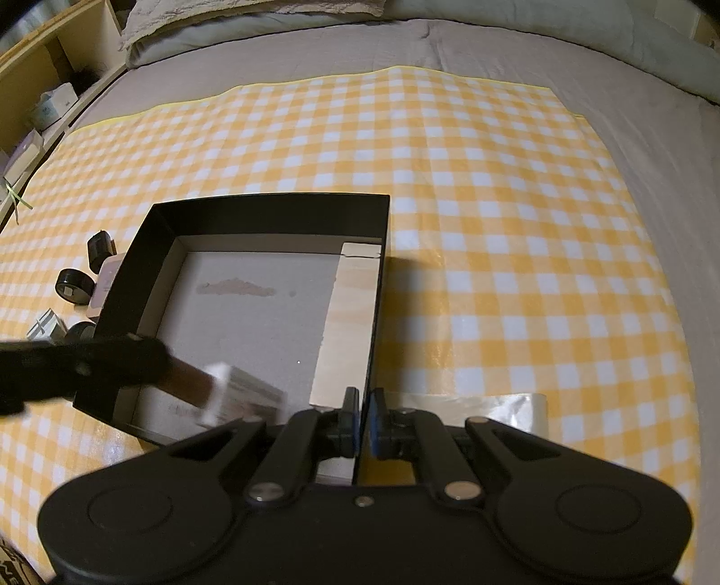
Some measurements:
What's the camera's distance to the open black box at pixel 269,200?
Roughly 8.9 inches from the viewpoint.
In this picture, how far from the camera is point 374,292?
Approximately 9.2 inches.
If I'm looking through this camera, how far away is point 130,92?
19.6 inches.
